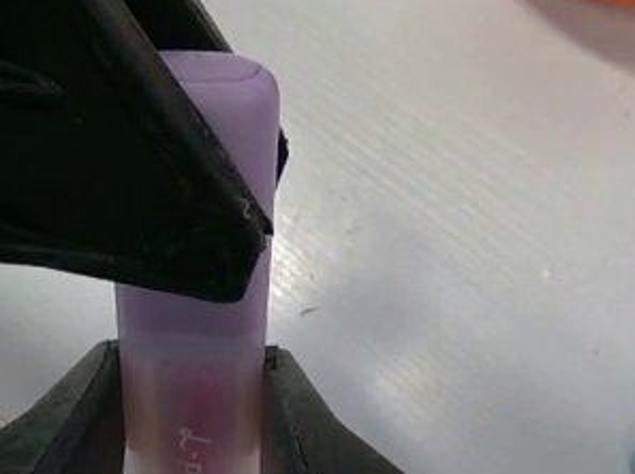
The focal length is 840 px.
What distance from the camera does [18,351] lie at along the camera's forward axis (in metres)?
0.325

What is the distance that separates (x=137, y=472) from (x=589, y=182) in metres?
0.222

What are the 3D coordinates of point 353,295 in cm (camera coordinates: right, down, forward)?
(1.3, 2.2, 31.2)

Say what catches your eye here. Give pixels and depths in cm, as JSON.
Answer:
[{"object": "stubby purple marker", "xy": [199, 470], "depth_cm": 13.9}]

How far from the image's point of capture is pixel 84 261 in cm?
10.6

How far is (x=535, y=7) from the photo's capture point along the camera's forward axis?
0.337 metres

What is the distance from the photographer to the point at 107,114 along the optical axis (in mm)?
97

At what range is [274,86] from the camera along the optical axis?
0.112 m

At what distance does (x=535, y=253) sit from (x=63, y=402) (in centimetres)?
22.7

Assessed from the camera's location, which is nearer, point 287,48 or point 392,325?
point 392,325

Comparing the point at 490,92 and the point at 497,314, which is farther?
the point at 490,92

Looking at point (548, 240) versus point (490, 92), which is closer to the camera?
point (548, 240)

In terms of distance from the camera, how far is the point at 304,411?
0.109 m

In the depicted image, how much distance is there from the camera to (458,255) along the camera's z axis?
0.311 metres

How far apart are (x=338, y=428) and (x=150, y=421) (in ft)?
0.135

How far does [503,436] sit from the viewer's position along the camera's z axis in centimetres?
28.9

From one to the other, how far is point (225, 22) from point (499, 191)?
13.5 cm

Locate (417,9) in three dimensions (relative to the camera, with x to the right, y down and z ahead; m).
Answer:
(0.039, -0.091, 0.344)
